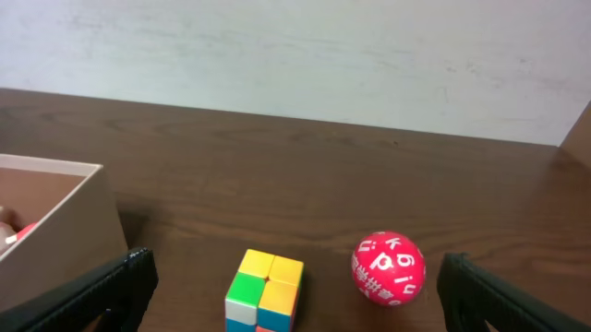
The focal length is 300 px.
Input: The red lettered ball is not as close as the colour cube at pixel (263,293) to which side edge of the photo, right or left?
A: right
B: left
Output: B
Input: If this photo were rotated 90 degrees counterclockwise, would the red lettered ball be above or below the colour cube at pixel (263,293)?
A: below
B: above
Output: B
